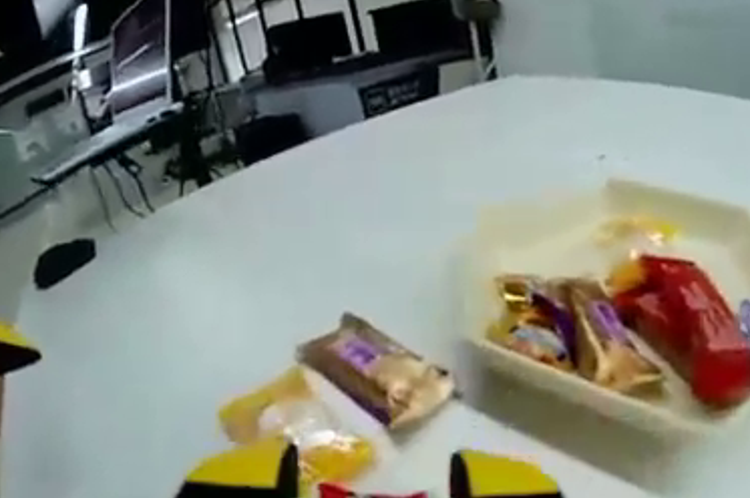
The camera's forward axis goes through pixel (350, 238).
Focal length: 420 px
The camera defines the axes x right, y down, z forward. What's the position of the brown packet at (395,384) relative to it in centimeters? (1.2, 6.0, 18.3)
